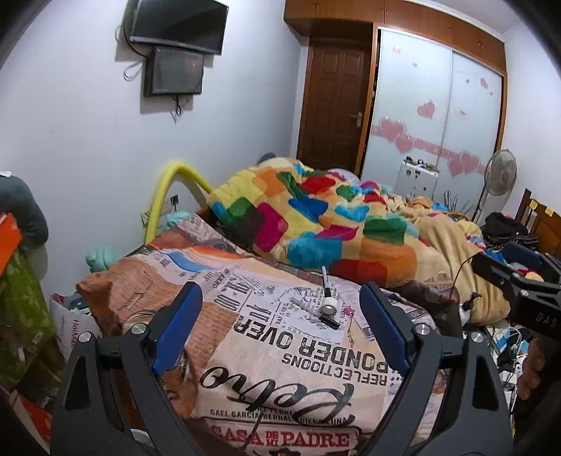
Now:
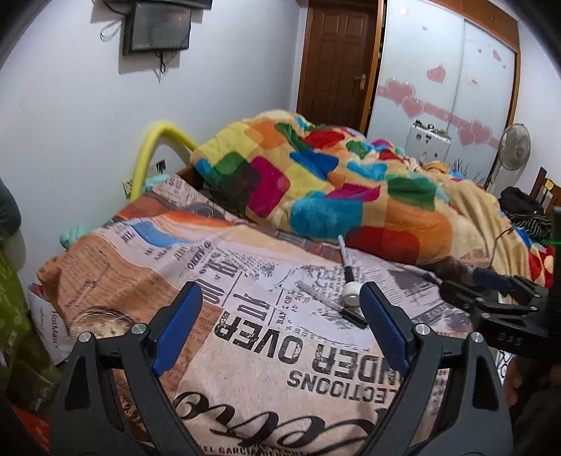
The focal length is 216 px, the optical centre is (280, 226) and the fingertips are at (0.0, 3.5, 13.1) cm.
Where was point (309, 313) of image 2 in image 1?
[298, 317]
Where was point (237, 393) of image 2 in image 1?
[248, 366]
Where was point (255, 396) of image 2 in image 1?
[260, 369]
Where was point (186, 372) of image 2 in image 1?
[213, 354]
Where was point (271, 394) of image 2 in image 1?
[271, 367]
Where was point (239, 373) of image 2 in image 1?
[250, 354]
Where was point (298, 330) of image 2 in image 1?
[290, 328]
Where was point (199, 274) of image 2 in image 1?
[221, 291]
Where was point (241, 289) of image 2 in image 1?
[251, 302]
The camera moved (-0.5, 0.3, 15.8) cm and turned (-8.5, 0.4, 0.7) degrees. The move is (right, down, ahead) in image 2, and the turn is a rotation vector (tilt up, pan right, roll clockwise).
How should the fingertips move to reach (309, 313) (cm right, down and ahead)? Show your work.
In image 1: (298, 317)
Lens distortion: too large to triangulate
Estimated depth ~ 28.8 cm
Right of the camera ~ 4.1 cm
Down from the camera ~ 12.3 cm
From the fingertips = (right, down, depth) - fingertips = (4.1, 12.3, 28.8) - (0.0, 3.5, 13.1) = (4.1, 8.8, 15.7) cm
If I closed now, would that point be between the fingertips? no
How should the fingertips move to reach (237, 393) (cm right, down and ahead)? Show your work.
In image 1: (248, 366)
Lens distortion: too large to triangulate
Estimated depth ~ 19.4 cm
Right of the camera ~ -5.1 cm
Down from the camera ~ 19.6 cm
From the fingertips = (right, down, depth) - fingertips = (-5.1, 19.6, 19.4) - (0.0, 3.5, 13.1) = (-5.1, 16.1, 6.3) cm
If I closed now, would that point be between the fingertips? no
